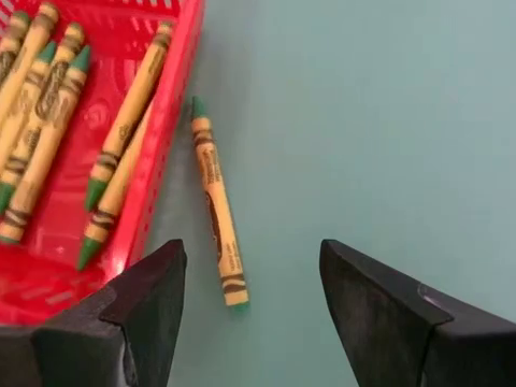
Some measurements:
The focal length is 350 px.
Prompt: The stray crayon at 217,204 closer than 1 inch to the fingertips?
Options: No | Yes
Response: No

